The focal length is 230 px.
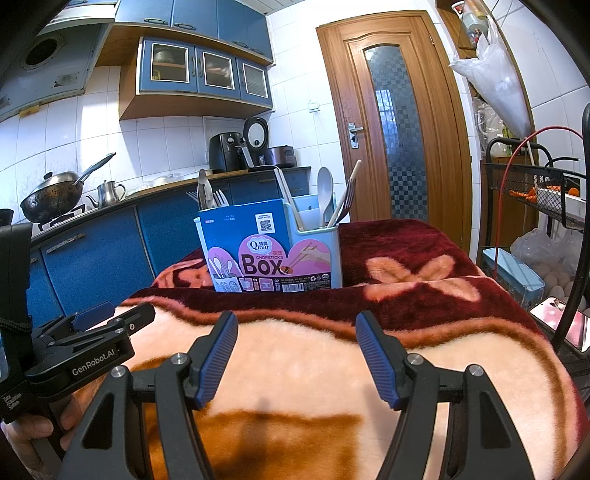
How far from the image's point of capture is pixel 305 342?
188mm

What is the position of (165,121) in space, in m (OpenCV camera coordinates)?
(-0.819, -0.851, 1.065)

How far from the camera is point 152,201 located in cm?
66.6

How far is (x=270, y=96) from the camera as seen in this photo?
144.1 cm

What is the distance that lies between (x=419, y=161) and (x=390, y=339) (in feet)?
4.744

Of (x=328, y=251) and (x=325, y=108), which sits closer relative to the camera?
(x=328, y=251)

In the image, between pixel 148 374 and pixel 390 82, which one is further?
pixel 390 82

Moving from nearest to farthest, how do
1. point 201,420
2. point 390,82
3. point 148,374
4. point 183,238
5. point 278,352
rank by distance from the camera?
point 148,374, point 201,420, point 278,352, point 183,238, point 390,82

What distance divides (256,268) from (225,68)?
1.507 m

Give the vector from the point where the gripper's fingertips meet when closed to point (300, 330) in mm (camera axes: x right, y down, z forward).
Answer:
(3, 33, 76)

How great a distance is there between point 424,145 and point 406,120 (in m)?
0.190

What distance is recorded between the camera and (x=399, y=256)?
12.63 inches

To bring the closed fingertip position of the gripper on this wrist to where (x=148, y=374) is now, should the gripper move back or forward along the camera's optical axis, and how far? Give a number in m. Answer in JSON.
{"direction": "back", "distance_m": 0.062}

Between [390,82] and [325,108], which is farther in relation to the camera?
[325,108]

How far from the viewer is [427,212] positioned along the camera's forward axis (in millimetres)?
1263

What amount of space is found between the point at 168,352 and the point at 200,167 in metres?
1.455

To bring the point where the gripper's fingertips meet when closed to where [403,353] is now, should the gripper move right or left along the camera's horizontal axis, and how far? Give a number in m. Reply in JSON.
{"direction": "right", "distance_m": 0.043}

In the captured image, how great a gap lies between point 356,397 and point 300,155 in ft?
5.474

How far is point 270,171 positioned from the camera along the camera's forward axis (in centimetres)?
121.4

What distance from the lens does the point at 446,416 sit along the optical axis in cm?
8.9

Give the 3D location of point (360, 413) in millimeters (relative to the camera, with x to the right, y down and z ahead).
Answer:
(40, 98, 113)

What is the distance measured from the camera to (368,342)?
3.83 inches

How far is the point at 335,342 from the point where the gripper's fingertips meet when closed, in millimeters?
73

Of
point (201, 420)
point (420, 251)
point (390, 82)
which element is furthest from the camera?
point (390, 82)

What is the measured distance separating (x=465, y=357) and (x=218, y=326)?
0.177m

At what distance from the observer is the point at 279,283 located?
27.8cm

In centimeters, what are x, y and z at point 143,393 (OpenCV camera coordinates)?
(-5.7, 5.1, 5.9)
